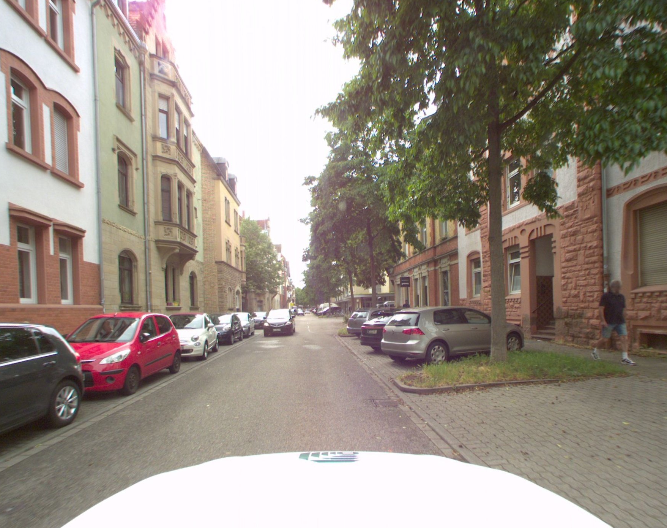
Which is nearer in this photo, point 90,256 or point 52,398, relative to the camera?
point 52,398

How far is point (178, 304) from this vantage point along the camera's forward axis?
60.5ft

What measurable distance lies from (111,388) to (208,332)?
581cm

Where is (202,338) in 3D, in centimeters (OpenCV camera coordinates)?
(-412, 231, 1120)

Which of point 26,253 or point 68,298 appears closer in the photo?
point 26,253

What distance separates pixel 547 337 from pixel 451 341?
18.4 ft

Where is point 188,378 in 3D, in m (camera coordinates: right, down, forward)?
(-3.32, 2.58, 8.06)

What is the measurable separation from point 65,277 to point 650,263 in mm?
15751

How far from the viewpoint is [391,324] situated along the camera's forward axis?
9.52 meters

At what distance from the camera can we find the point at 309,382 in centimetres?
753

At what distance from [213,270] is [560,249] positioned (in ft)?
79.3

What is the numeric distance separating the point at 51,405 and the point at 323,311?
59.7m

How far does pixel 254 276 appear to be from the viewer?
4869cm

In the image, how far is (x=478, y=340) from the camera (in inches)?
355

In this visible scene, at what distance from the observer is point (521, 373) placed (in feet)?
22.4

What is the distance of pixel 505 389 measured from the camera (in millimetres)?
6080

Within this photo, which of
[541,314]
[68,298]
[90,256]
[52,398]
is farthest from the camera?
[541,314]

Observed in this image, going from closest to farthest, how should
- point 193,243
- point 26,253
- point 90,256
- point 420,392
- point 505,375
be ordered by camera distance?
point 420,392 → point 505,375 → point 26,253 → point 90,256 → point 193,243

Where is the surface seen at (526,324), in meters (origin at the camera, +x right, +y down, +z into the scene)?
(7.14, 2.26, 13.71)

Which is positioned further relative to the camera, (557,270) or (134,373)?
(557,270)

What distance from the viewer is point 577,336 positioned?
11.1 m

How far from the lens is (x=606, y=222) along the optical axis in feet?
34.2

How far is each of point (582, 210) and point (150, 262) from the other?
613 inches
